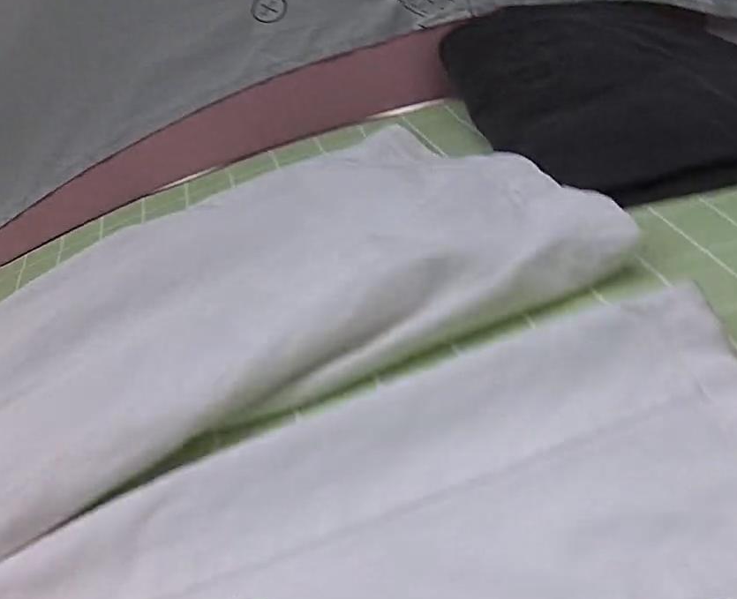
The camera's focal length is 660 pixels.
Query: What distance is the spot at (83, 444) from the camera at in centimeters? Format: JSON
Result: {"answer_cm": 26.9}
Query: Find the folded black garment and give the pixel. Format: JSON
Result: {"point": [639, 101]}
Query: Calculate the distance from the spot at (648, 160) to the spot at (40, 344). Answer in centimeters. Format: JSON
Result: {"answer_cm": 39.5}
